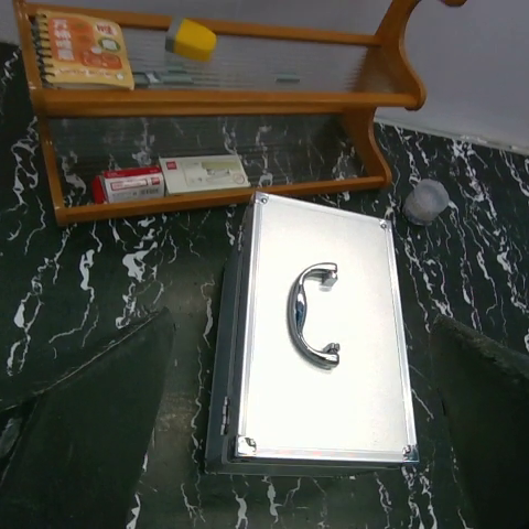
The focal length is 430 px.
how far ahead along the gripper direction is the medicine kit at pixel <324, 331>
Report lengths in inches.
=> Around 4.9 in forward.
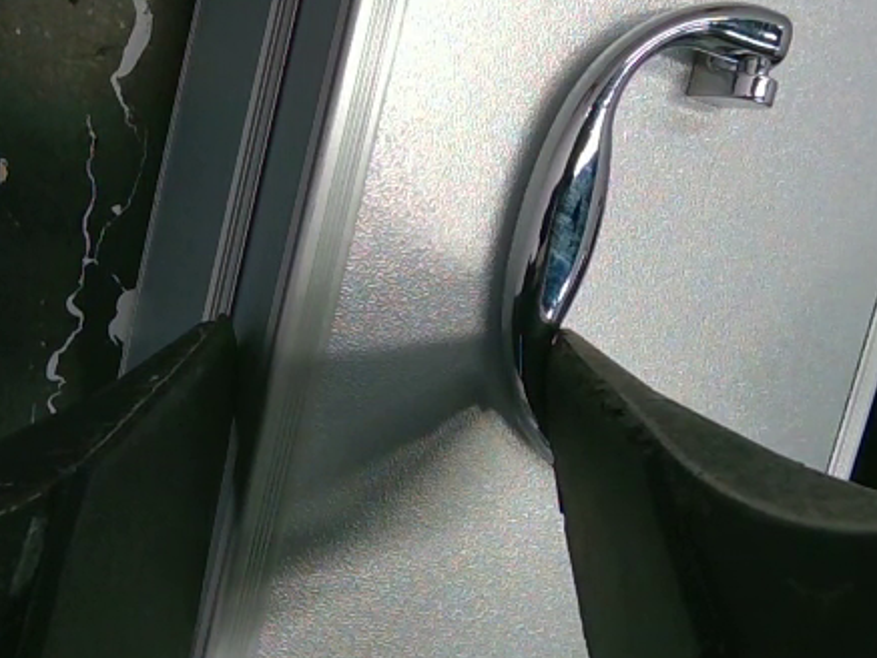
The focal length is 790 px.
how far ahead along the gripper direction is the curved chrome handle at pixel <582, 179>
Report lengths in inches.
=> Around 0.6 in forward.
